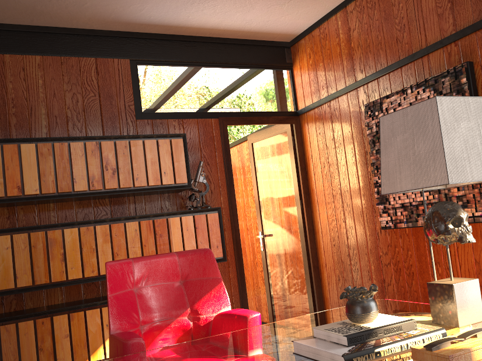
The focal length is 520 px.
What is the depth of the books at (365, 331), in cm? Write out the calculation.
Edges: (319, 338), (413, 319)
Physical span ≈ 29.3 cm
Apparent span = √((413 - 319)² + (338 - 319)²) = 96 px
Depth = focal length × physical span / apparent span = 520 × 29.3 / 96 = 158.7 cm
